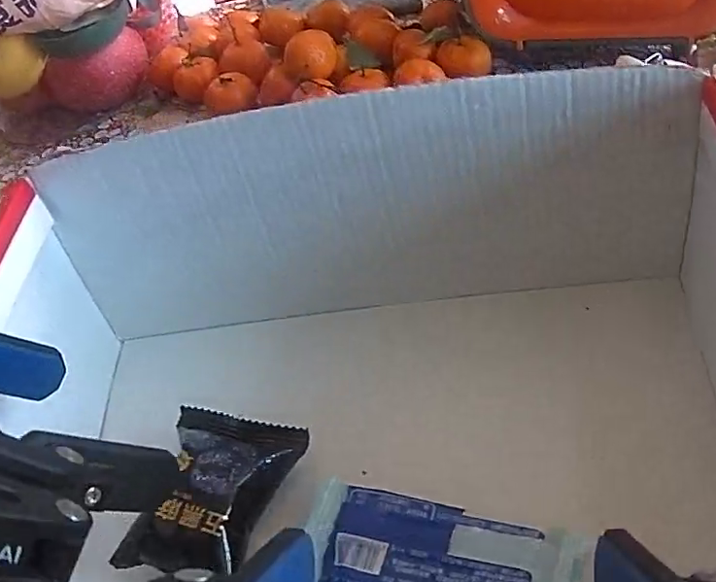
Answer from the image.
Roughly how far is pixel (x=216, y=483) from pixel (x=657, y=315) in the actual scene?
About 194 millimetres apart.

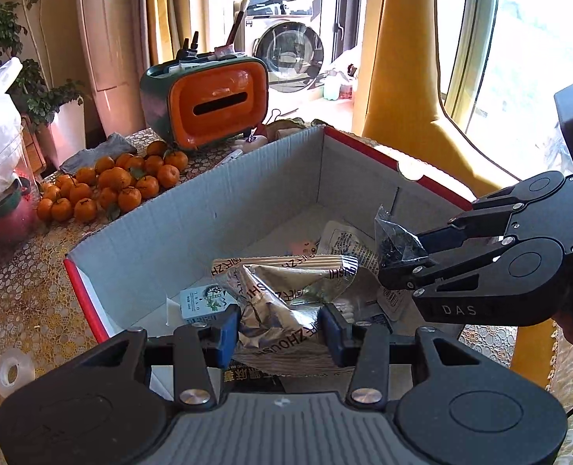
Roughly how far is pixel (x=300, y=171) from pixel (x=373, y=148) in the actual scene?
About 84 millimetres apart.

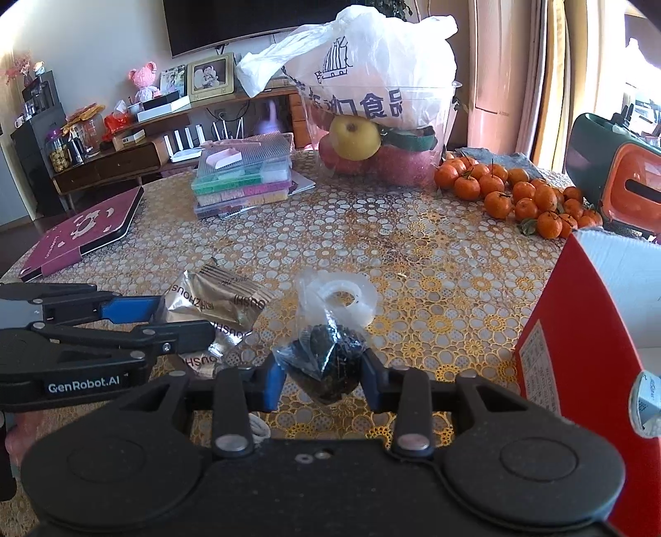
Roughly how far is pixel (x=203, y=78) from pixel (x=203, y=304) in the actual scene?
About 1917 millimetres apart.

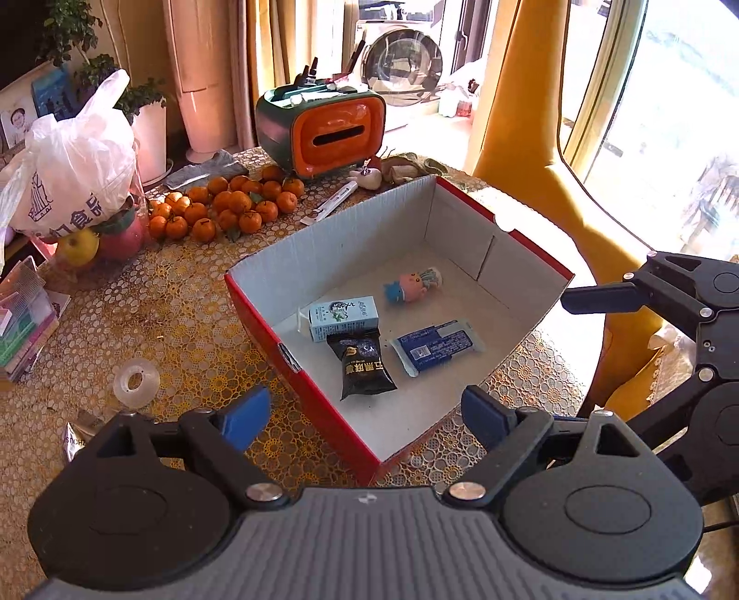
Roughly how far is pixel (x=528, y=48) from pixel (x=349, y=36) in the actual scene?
About 1113 millimetres apart.

